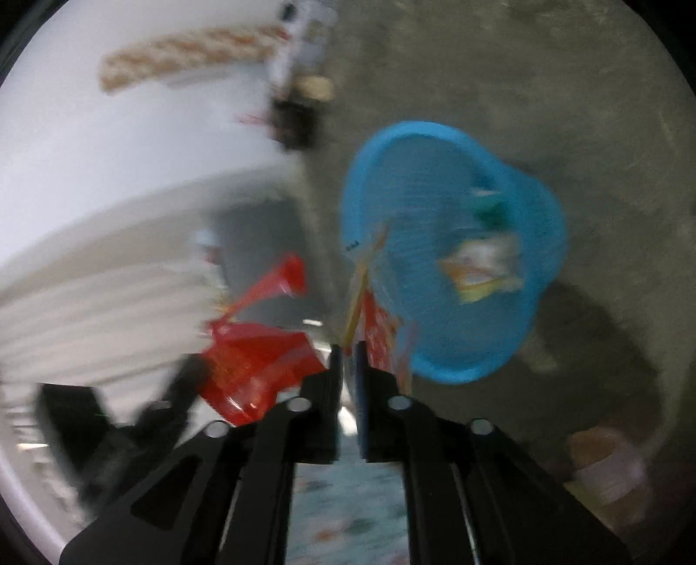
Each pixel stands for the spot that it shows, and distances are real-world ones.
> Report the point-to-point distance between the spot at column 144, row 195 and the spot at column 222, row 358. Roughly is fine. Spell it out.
one hundred six centimetres
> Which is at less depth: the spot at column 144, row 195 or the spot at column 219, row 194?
the spot at column 144, row 195
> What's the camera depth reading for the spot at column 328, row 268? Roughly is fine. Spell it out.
one hundred four centimetres
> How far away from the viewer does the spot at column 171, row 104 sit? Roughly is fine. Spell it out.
eighty-one centimetres
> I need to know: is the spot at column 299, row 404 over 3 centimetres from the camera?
yes
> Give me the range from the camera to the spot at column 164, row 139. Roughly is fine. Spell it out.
eighty-one centimetres
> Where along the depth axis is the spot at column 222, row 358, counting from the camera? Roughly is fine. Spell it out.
fifteen centimetres
